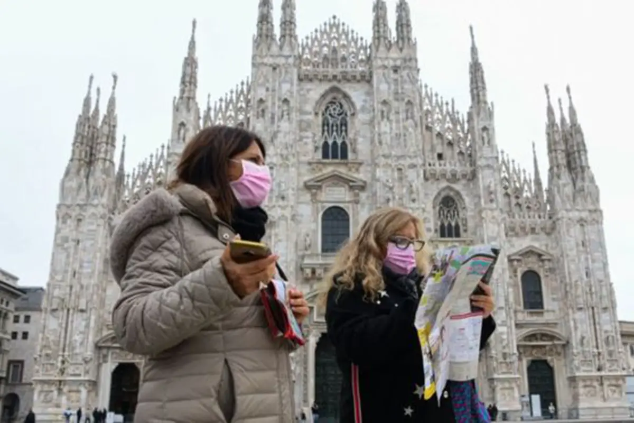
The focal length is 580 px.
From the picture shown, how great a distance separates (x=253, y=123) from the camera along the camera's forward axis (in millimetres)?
26656

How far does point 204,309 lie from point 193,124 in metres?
25.5

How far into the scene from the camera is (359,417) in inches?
136

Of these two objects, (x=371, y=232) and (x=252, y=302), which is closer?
(x=252, y=302)

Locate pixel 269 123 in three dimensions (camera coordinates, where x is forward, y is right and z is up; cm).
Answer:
(2669, -216, 402)

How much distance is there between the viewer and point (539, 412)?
910 inches

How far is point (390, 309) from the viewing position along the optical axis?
11.5ft

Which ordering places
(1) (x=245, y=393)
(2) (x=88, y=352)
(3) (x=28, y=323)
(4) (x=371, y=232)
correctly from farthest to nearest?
(3) (x=28, y=323) > (2) (x=88, y=352) > (4) (x=371, y=232) > (1) (x=245, y=393)

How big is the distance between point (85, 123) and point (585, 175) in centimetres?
2305

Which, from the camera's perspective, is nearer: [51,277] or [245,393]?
[245,393]

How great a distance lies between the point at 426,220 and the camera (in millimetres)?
25812

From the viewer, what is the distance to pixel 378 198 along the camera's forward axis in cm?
2577

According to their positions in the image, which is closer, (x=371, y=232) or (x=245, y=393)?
(x=245, y=393)

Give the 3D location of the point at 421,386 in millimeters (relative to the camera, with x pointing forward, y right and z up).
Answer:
(3445, 616, -1034)

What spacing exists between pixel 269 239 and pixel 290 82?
25.1 feet

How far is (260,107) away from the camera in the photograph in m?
26.9

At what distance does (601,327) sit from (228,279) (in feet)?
83.3

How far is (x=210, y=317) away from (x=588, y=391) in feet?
81.9

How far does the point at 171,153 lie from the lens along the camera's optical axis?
25969mm

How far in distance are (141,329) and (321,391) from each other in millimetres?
22664

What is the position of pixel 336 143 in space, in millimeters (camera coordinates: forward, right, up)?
(27609, 937, 3236)

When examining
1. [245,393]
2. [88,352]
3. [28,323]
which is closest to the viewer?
[245,393]

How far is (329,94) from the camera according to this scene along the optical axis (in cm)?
2822
